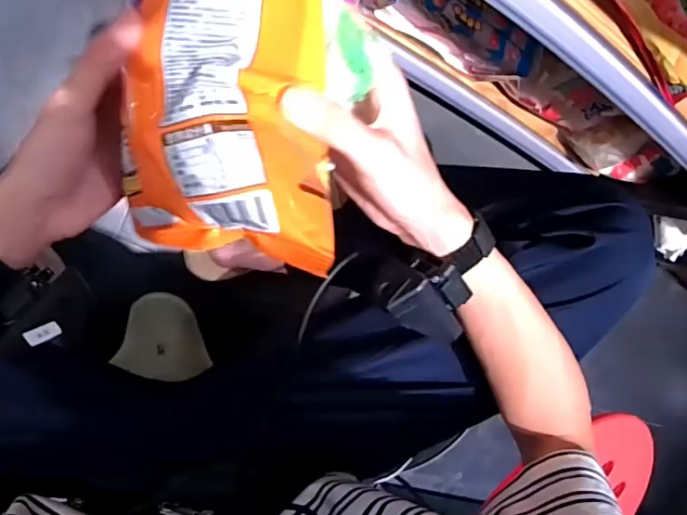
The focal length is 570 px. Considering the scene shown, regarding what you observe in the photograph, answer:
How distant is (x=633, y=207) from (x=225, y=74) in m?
0.370

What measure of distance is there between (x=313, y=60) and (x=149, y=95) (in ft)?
0.268

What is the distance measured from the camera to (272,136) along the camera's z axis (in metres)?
0.252

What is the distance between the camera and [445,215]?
0.338 metres

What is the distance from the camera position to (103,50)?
23.3 cm

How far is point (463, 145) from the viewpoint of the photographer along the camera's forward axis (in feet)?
3.142

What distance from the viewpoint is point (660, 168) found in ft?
2.642

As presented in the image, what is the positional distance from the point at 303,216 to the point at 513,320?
0.649ft

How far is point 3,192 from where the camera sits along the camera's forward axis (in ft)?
0.850

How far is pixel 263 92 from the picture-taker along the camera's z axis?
26.5 centimetres

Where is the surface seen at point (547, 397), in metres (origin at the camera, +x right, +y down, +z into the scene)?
(0.160, 0.112, 0.417)

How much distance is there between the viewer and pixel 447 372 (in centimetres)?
48.4

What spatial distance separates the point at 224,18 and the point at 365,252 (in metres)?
0.342

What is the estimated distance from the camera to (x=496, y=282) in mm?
369

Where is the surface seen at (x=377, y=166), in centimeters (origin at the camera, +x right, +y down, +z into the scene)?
(1.8, -4.7, 29.9)

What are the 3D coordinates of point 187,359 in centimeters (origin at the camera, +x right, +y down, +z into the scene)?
(-18.5, 12.8, 67.0)
